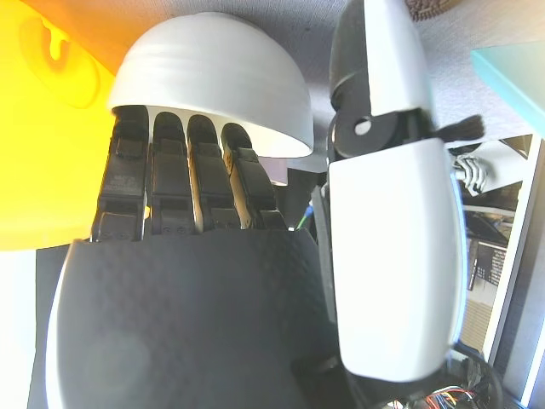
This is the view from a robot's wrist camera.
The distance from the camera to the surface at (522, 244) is 39.7 cm.
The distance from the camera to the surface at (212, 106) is 10.9 cm.
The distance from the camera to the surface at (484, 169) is 95.0 cm.
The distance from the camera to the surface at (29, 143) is 14.3 cm.
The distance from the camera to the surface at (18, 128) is 13.7 cm.
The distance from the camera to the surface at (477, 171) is 94.5 cm.
